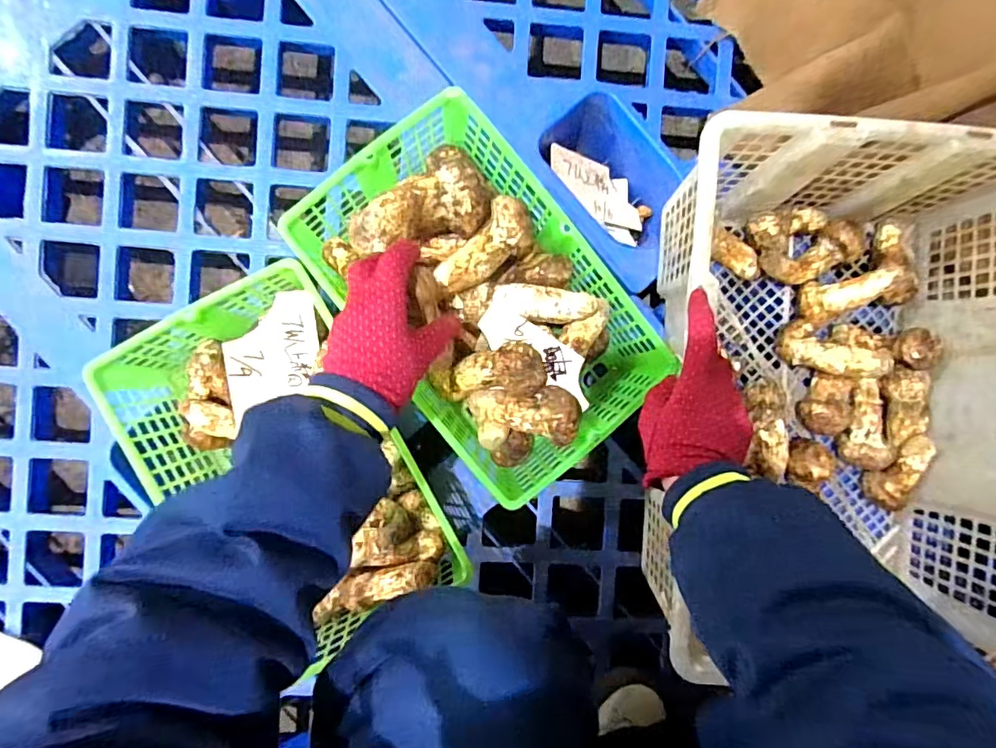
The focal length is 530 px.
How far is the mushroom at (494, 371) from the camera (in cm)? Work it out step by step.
Edge pixels: (453, 375), (545, 365)
Actual size ≈ 8.8 cm
Size in pixels = √((545 - 453)² + (375 - 365)²) = 93 px
Distance from the camera = focal length × actual size / size in pixels = 530 × 8.8 / 93 = 50.2 cm
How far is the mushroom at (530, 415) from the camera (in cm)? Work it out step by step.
Edge pixels: (464, 399), (577, 430)
Actual size ≈ 11.2 cm
Size in pixels = √((577 - 464)² + (430 - 399)²) = 117 px
Distance from the camera = focal length × actual size / size in pixels = 530 × 11.2 / 117 = 50.7 cm
